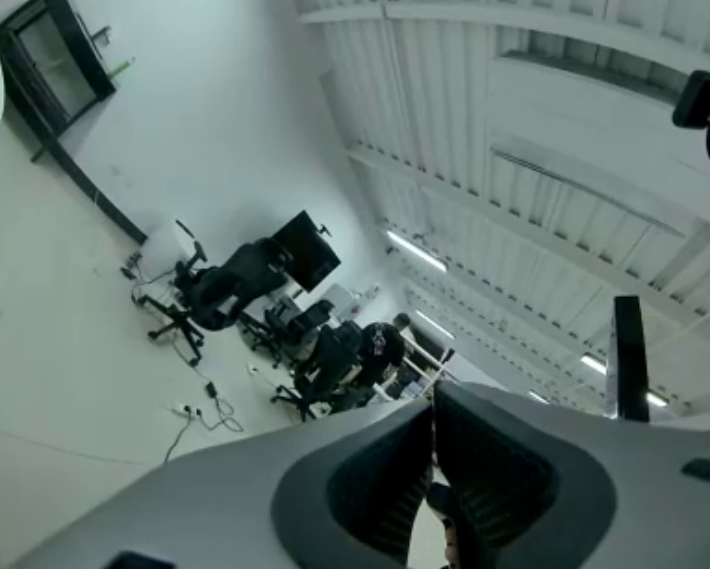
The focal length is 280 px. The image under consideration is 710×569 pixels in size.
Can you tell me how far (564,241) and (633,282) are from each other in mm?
736

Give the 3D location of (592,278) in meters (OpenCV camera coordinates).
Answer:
(2.064, 0.004, 1.903)

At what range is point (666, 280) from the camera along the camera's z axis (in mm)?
1394

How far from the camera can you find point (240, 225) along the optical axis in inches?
135.99

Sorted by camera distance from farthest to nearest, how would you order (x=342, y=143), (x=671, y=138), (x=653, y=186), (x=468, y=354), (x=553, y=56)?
(x=468, y=354) → (x=342, y=143) → (x=553, y=56) → (x=653, y=186) → (x=671, y=138)

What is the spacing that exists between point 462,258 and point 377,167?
1.794 meters

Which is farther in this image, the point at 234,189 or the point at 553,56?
the point at 234,189

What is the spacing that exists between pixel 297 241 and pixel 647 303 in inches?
153.68

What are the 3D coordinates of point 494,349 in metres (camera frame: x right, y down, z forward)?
(2.663, 1.353, 5.026)

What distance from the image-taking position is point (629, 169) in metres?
0.949

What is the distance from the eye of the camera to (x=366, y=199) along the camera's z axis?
451.6 centimetres

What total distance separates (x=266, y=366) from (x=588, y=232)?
3.777 m

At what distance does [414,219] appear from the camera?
413.2 cm

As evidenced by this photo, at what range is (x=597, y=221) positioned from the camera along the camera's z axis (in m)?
1.621

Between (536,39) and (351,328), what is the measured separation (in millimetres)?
2782

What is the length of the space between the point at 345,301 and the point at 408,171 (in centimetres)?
251.7

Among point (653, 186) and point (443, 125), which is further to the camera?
point (443, 125)

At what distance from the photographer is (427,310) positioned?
211.64 inches

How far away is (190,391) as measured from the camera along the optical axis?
182.3 centimetres

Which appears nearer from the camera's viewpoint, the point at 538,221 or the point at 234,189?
the point at 538,221

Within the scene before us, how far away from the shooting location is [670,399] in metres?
2.110

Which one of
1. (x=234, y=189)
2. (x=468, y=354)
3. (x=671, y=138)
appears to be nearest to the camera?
(x=671, y=138)

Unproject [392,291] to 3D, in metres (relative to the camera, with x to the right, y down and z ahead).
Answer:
(0.732, 0.155, 5.630)
